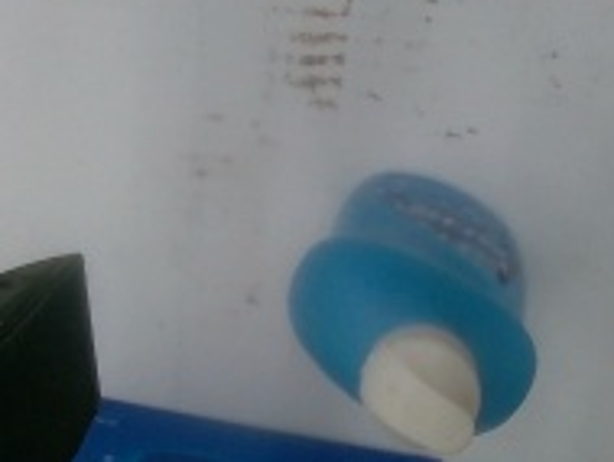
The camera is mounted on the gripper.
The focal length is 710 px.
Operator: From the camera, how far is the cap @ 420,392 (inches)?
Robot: Approximately 7.4 in.
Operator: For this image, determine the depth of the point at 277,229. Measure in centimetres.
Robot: Approximately 39.0 cm.
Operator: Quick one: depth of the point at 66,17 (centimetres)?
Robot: Approximately 38.8 cm.
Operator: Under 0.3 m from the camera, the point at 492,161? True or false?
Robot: False.
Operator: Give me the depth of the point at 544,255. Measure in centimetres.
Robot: Approximately 36.3 cm.
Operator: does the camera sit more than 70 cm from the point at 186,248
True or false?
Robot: False.
